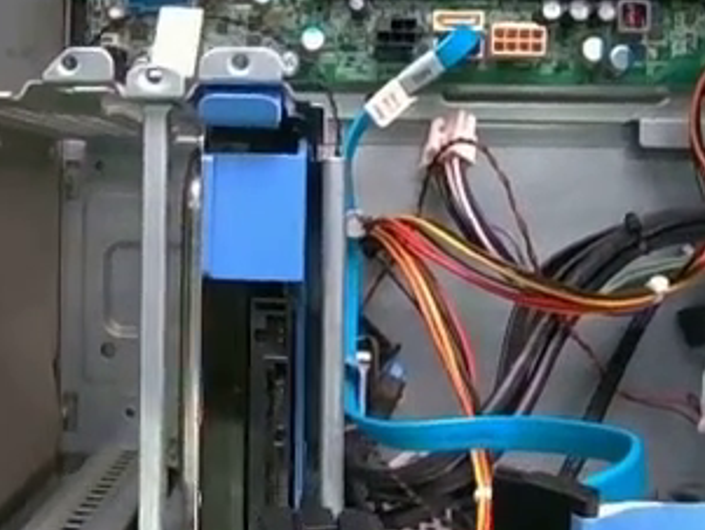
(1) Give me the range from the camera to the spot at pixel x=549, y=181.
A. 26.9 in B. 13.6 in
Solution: B
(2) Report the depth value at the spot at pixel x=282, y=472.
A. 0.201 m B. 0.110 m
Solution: A
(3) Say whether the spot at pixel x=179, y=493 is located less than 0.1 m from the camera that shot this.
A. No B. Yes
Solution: A
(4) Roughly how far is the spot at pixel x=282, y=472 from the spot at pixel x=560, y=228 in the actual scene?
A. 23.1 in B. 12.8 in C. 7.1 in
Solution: C
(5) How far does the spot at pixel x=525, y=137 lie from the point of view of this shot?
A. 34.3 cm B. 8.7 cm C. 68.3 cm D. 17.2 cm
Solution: A
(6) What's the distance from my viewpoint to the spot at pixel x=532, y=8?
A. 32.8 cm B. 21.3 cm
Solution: A
